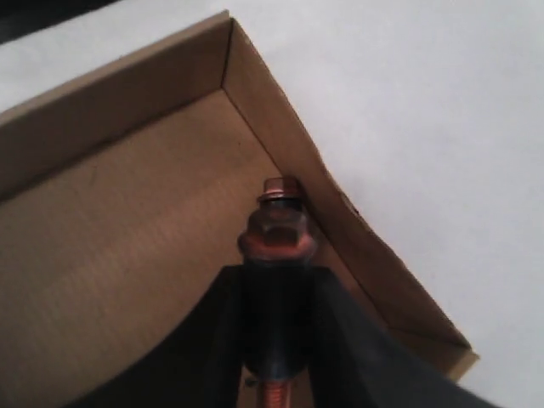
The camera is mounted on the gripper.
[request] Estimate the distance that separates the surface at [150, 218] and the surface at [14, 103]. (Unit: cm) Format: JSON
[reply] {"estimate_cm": 7.4}
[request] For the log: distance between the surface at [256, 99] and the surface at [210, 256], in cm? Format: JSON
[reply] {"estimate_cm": 6.7}
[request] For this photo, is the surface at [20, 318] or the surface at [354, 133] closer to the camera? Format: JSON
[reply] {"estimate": "surface at [20, 318]"}
